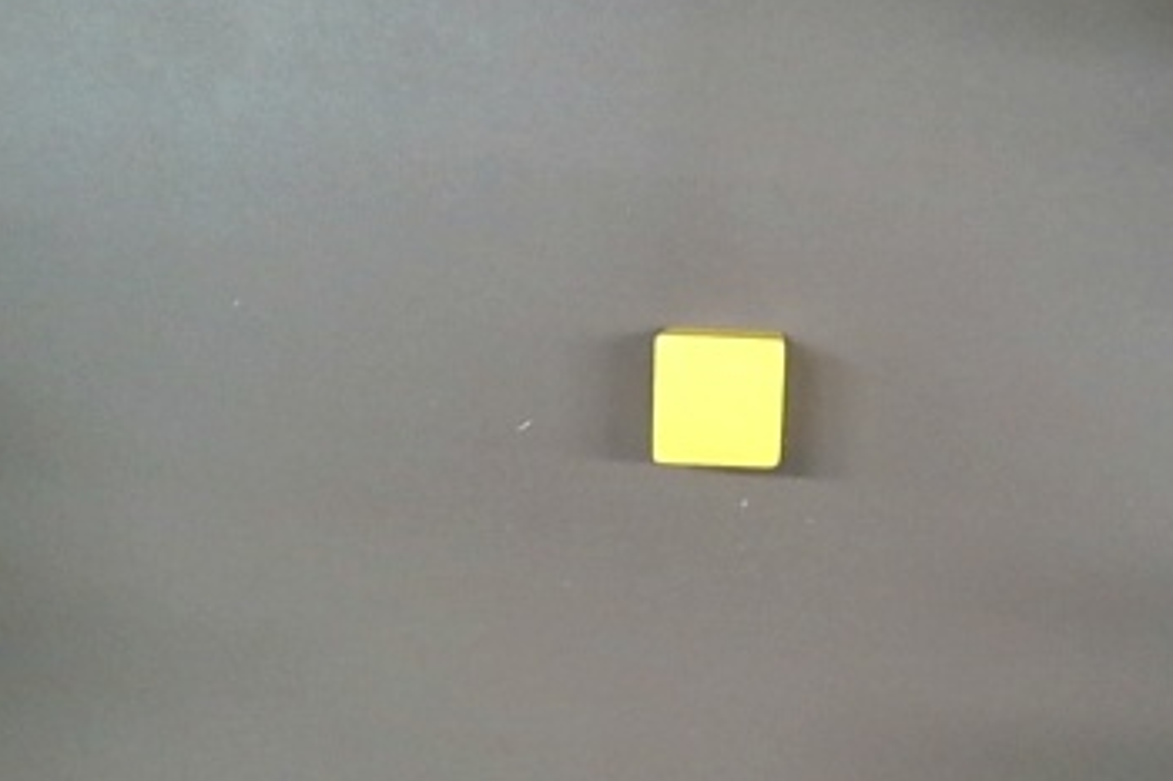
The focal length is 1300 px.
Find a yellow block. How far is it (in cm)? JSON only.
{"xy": [715, 377], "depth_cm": 50.2}
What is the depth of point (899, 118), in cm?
52.8
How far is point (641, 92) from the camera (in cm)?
52.8
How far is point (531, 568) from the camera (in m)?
0.57
